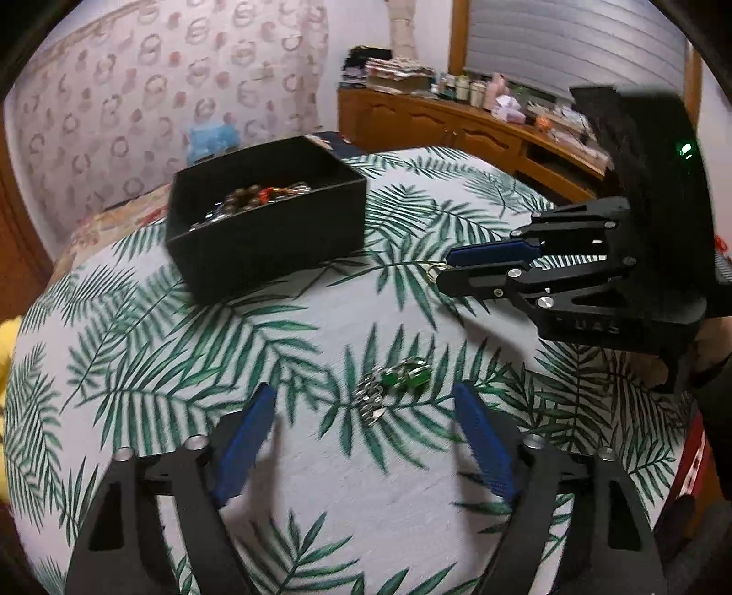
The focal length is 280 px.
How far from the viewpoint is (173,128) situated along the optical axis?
121.9 centimetres

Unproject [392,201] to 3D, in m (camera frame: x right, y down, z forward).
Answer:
(0.026, -0.105, 0.253)

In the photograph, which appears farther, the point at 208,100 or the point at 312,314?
the point at 208,100

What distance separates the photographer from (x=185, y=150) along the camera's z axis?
1.374 metres

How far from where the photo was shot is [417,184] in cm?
28.1

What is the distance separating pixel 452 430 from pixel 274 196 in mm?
203

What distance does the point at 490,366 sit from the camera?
147 mm

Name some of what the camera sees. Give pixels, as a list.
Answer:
- ring [433, 272]

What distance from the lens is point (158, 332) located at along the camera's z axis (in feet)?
0.492

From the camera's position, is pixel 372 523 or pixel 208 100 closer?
pixel 372 523

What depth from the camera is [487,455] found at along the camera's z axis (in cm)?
7.6

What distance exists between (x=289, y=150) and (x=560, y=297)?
24.9 centimetres

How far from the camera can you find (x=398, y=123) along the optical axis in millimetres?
1416

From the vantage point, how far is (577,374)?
143 millimetres

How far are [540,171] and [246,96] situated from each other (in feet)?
5.981

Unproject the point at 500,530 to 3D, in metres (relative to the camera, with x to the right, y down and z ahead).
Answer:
(0.063, 0.102, 0.090)

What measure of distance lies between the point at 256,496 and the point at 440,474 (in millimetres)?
84
